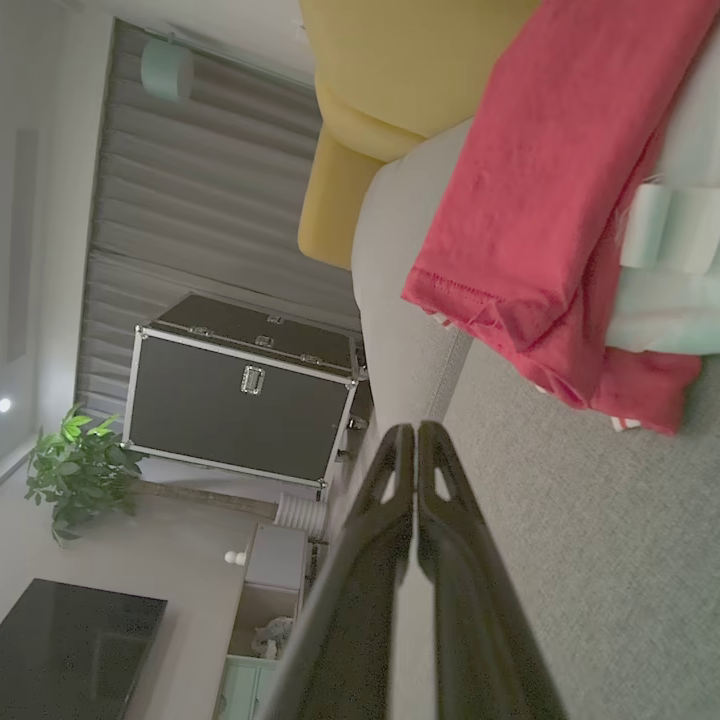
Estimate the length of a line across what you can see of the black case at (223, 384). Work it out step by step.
Actual size ≈ 117.5 cm
Edge pixels: (132, 366), (350, 410)
Apparent size = √((350 − 132)² + (410 − 366)²) = 222 px
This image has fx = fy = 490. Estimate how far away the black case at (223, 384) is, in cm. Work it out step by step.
Distance = focal length × actual size ÷ apparent size = 490 × 117.5 ÷ 222 = 259.3 cm
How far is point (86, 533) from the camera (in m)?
3.132
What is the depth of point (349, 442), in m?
3.314
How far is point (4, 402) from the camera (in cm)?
339.1
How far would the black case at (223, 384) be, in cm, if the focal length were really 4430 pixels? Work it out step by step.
Distance = focal length × actual size ÷ apparent size = 4430 × 117.5 ÷ 222 = 2344.7 cm
